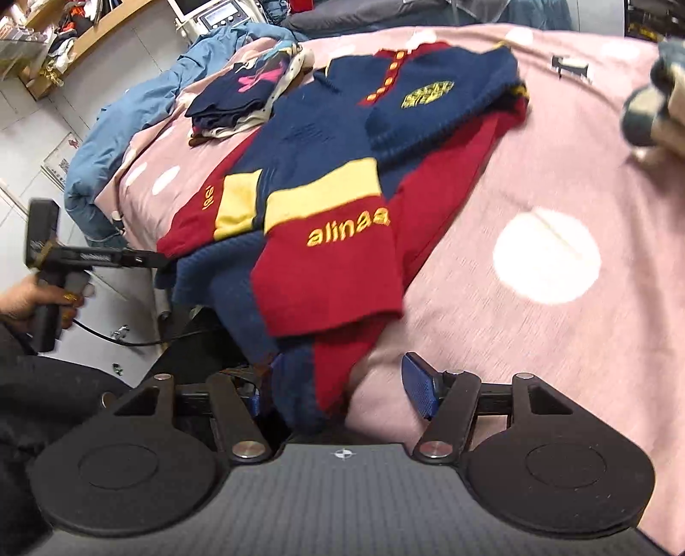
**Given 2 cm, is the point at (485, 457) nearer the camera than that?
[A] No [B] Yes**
A

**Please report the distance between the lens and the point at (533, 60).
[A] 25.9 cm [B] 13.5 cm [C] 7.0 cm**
A

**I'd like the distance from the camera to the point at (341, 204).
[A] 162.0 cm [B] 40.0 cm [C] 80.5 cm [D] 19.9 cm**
D

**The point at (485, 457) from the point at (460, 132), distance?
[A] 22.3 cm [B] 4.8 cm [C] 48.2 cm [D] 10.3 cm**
A

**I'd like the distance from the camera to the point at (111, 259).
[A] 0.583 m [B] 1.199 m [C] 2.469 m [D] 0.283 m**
D

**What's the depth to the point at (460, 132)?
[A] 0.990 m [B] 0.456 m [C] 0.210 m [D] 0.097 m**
C

